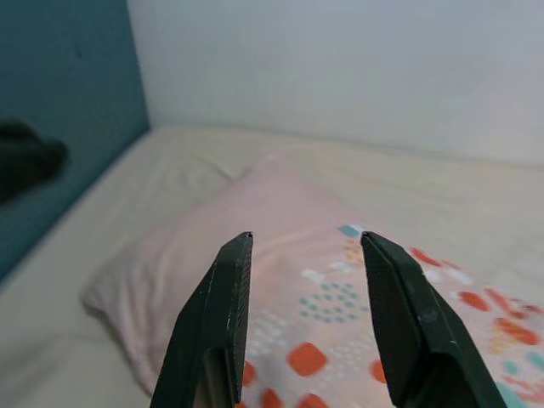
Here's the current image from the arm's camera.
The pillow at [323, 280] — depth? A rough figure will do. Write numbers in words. three hundred fifty-five millimetres
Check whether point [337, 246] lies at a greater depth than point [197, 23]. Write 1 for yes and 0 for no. 0
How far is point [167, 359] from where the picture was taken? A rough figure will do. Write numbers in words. sixty-seven millimetres
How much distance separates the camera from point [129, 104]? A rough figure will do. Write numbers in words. eight hundred eighty-two millimetres
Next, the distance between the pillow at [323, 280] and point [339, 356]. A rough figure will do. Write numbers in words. eighty millimetres
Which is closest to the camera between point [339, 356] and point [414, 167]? point [339, 356]
